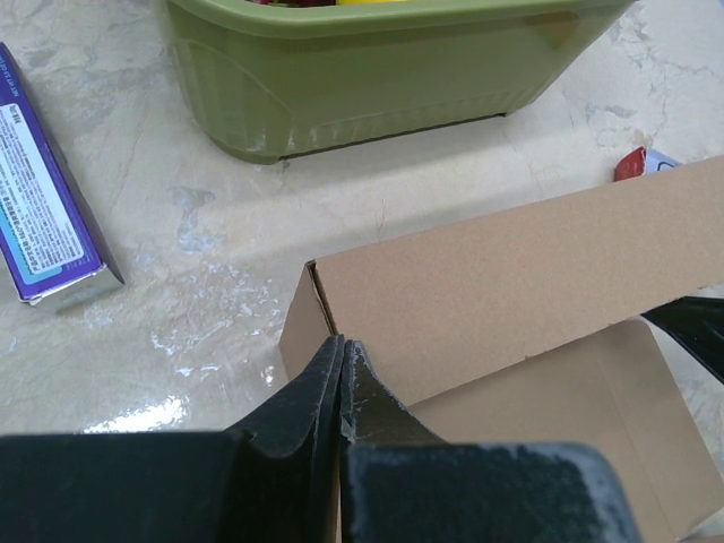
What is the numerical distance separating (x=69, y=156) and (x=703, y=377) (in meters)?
0.569

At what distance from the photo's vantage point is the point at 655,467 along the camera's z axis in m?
0.362

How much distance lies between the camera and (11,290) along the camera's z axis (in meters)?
0.290

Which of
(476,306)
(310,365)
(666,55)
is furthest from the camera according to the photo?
(666,55)

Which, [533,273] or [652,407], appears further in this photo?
[652,407]

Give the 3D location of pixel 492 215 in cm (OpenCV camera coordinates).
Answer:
(5.3, -2.6, 19.0)

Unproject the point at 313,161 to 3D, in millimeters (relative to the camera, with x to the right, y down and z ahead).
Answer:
(-47, -97, 376)

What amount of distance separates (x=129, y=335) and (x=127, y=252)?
61mm

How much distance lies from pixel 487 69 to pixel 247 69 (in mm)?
178

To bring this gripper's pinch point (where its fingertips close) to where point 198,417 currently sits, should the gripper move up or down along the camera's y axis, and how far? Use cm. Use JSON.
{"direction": "down", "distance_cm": 7.1}

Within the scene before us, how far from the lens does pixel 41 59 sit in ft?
1.135

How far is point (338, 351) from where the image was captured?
130mm

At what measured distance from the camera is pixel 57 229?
27.3 centimetres

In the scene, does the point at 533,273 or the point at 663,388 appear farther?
the point at 663,388

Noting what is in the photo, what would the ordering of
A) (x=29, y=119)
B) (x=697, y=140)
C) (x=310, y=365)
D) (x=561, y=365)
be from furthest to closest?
(x=697, y=140) > (x=561, y=365) > (x=29, y=119) > (x=310, y=365)

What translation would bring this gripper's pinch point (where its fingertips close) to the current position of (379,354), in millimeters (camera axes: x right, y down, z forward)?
(12, 3, 5)

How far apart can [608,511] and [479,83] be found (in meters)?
0.360

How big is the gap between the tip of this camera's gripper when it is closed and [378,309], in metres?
0.020

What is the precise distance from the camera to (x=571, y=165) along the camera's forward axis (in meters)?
0.445

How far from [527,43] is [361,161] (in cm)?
15.6

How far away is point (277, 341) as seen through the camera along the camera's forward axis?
1.058ft

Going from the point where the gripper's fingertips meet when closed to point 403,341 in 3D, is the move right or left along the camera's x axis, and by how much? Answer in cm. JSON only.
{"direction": "right", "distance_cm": 2.0}

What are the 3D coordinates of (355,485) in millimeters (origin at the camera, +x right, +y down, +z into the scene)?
(-1, 15, 31)

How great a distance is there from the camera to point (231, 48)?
0.230 metres

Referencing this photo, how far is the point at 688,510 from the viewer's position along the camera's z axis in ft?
1.171

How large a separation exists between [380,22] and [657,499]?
404mm
